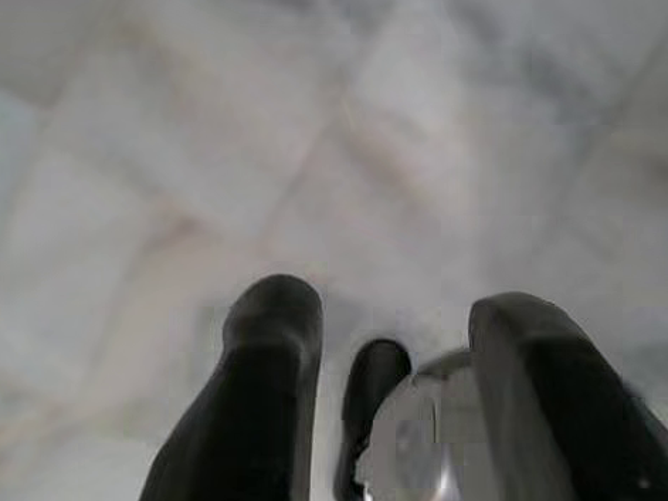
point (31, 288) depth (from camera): 25.3 in
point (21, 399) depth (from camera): 25.0 in
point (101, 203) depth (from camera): 25.5 in
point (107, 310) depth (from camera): 25.3 in
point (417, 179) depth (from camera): 25.7 in
